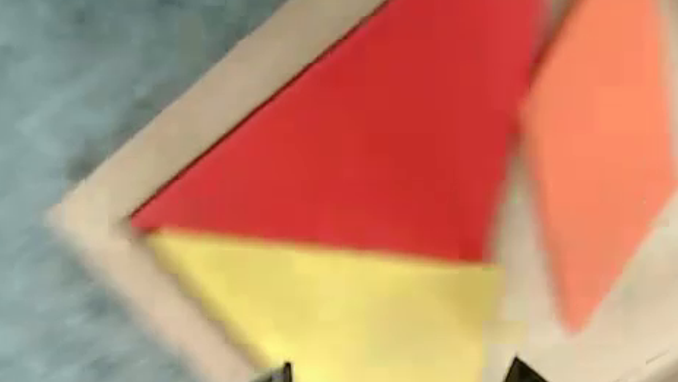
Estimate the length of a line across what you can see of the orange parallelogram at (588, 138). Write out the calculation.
Actual size ≈ 2.7 cm
Opposite edges: (526, 145), (672, 129)
Size in pixels = √((672 - 526)² + (145 - 129)²) = 147 px
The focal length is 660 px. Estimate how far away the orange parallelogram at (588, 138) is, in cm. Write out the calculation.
Distance from the camera = focal length × actual size / size in pixels = 660 × 2.7 / 147 = 12.1 cm
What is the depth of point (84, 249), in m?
0.130
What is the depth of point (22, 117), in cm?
12.2
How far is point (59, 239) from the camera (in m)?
0.131
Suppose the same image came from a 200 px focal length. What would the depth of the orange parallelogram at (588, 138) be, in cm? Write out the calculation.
Distance from the camera = focal length × actual size / size in pixels = 200 × 2.7 / 147 = 3.7 cm
